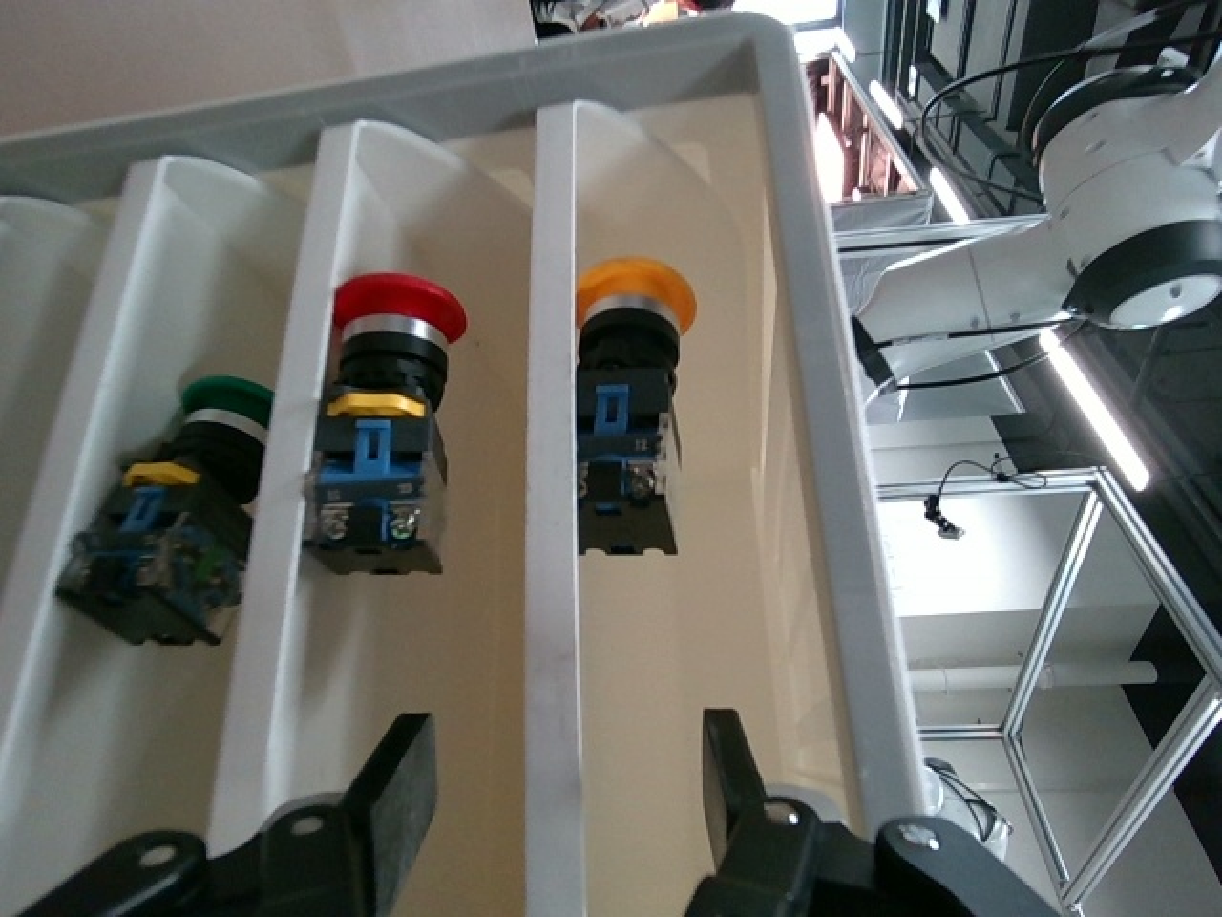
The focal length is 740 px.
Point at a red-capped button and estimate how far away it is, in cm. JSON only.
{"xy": [371, 295], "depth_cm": 19.6}
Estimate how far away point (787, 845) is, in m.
0.105
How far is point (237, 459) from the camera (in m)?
0.217
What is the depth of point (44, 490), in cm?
19.1
